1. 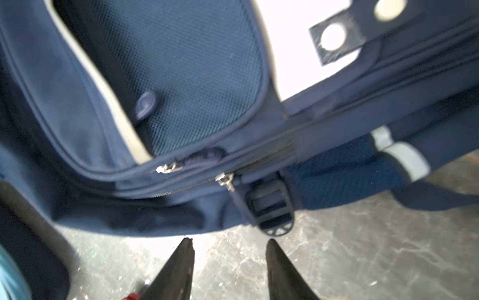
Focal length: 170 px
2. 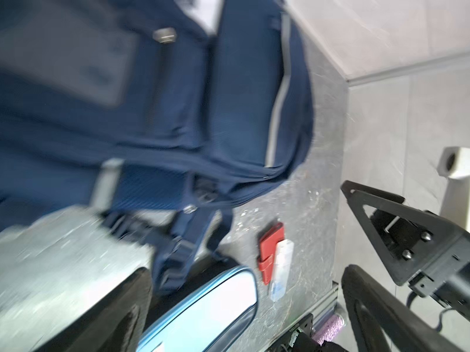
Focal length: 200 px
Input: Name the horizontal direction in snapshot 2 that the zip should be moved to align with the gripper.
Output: right
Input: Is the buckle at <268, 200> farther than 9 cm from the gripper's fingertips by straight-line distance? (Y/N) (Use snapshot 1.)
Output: N
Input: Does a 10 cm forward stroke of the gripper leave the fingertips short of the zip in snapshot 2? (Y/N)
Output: Y
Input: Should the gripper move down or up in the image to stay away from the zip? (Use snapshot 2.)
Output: down
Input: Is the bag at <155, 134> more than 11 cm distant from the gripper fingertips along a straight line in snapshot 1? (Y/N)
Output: N
